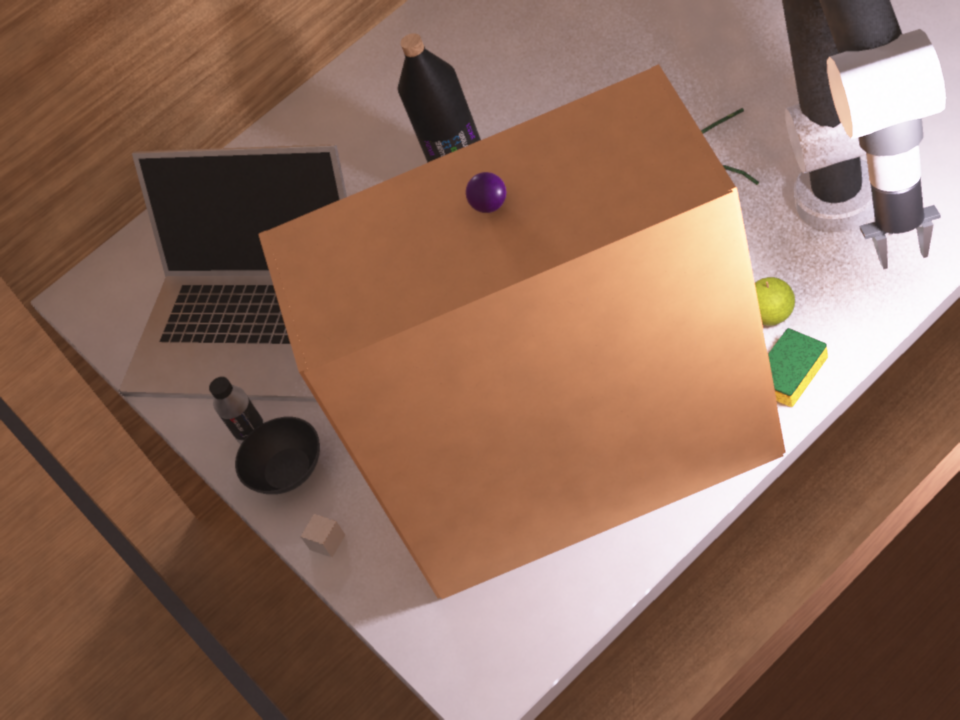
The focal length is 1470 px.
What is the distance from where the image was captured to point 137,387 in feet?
7.267

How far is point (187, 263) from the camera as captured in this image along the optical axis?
2.317 metres

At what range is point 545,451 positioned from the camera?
1.706 meters

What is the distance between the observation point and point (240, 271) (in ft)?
7.527

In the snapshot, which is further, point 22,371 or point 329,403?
point 22,371

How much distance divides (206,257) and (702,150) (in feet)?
3.340

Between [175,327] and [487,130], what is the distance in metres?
0.585

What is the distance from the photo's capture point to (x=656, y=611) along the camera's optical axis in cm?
256.4

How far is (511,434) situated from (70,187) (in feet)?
3.401

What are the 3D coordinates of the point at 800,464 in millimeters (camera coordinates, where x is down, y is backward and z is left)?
(189, -2661, -579)

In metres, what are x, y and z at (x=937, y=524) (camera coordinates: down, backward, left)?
(0.171, -1.531, -0.476)

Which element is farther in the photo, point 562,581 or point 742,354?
point 562,581

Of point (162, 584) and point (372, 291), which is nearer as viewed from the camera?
point (372, 291)

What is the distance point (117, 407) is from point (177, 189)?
21.99 inches

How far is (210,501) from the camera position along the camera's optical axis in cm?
293.7

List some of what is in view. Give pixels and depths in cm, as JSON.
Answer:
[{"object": "sponge", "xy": [795, 364], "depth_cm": 190.3}, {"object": "bottle", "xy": [234, 408], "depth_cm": 204.0}]

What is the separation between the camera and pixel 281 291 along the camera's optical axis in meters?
1.566

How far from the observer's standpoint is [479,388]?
158.8 cm
